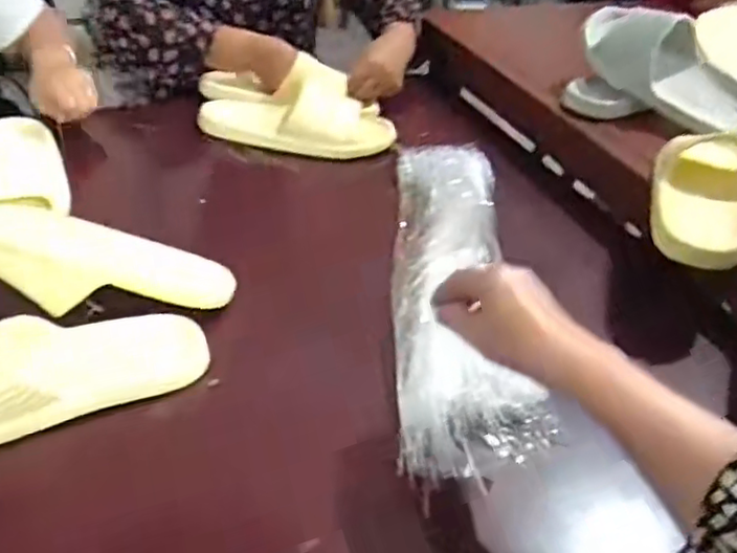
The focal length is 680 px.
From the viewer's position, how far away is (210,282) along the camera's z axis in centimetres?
66.7

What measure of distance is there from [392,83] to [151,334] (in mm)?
576

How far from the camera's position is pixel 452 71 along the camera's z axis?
3.726ft

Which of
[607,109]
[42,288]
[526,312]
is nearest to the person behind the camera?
[526,312]

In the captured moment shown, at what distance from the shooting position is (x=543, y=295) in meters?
0.47

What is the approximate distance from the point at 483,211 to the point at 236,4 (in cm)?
64.7

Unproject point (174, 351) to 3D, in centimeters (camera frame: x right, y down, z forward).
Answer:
(-17.4, 6.7, 61.3)

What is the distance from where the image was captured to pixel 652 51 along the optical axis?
0.87 metres

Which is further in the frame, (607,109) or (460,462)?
(607,109)

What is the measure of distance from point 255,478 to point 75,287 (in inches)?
9.48

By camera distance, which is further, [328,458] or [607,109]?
[607,109]

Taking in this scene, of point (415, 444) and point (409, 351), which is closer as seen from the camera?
point (415, 444)

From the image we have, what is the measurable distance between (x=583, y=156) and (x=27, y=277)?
66.2 centimetres

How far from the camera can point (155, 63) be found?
3.393 ft

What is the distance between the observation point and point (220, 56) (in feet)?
3.36

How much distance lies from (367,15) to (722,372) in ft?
2.78

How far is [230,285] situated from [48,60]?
1.538 feet

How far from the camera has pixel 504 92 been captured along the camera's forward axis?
1.02 meters

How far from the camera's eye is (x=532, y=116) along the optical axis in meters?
0.97

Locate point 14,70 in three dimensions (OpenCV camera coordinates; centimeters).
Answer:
(-53.6, -31.1, 103.3)

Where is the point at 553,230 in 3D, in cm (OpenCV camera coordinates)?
(25.9, -6.4, 95.9)

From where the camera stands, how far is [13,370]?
1.821 feet

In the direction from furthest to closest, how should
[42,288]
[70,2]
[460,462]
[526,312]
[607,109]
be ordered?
[70,2], [607,109], [42,288], [460,462], [526,312]
